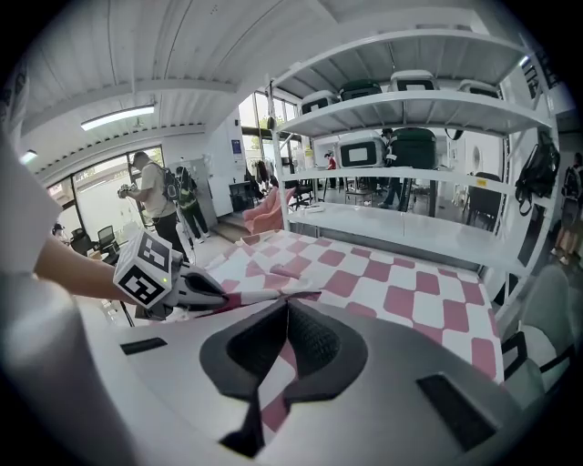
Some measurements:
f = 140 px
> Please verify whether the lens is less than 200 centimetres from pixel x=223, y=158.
No
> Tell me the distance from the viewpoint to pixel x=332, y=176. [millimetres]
874
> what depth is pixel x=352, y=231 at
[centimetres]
91.4
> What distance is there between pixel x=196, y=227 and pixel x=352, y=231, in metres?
2.922
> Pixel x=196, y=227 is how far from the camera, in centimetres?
257.0
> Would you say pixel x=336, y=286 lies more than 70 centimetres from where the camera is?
No
